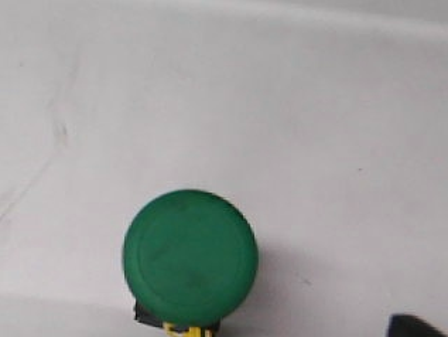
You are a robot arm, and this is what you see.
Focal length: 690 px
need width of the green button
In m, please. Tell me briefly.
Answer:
About 0.036 m.
